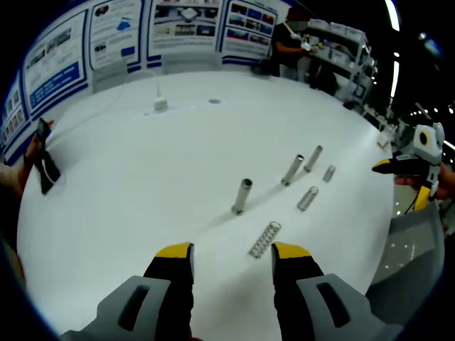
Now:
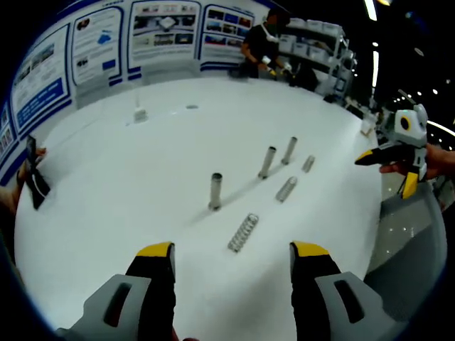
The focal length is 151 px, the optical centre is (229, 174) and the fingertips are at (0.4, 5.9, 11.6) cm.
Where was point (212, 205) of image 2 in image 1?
[235, 209]
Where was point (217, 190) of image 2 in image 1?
[245, 196]
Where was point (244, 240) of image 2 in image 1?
[265, 247]
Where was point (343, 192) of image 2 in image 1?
[358, 205]
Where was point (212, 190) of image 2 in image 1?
[239, 195]
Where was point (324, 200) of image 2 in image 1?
[341, 213]
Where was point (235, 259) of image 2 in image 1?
[255, 265]
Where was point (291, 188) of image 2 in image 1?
[312, 198]
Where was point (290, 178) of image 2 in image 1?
[312, 187]
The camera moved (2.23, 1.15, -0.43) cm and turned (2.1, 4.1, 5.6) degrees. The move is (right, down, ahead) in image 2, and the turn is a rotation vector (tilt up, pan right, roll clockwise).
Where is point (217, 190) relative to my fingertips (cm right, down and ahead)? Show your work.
Same point in image 1: (245, 196)
Lens distortion: small
Without the rotation = (245, 196) rotated by (-2.1, -4.1, -5.6) degrees = (237, 200)
Disparity in x = 237 - 217 = 20 px
Pixels from centre = 237 - 229 = 8 px
Depth = (focal length · move right - pixels from centre · move ahead) / disparity = (151 · 2.23 - 8 · (-0.43)) / 20 = (336.73 - (-3.44)) / 20 = 340.17 / 20 = 17.0 cm
Right of the camera = (x - centre x) · depth / focal length = (217 - 229) · 17.0 / 151 = -1.4 cm
Down from the camera = (y - centre y) · depth / focal length = (190 - 174) · 17.0 / 151 = 1.8 cm
From the fingertips = (right, down, depth) - fingertips = (-1.4, 1.8, 17.0) - (0.4, 5.9, 11.6) = (-1.8, -4.1, 5.4) cm
Between the fingers? no
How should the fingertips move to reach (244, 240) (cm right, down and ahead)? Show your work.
Same point in image 1: (265, 247)
Lens distortion: too large to triangulate
Depth ≈ 16.8 cm
Right of the camera ≈ 1.7 cm
Down from the camera ≈ 8.0 cm
From the fingertips = (right, down, depth) - fingertips = (1.7, 8.0, 16.8) - (0.4, 5.9, 11.6) = (1.3, 2.1, 5.2) cm
Between the fingers? no
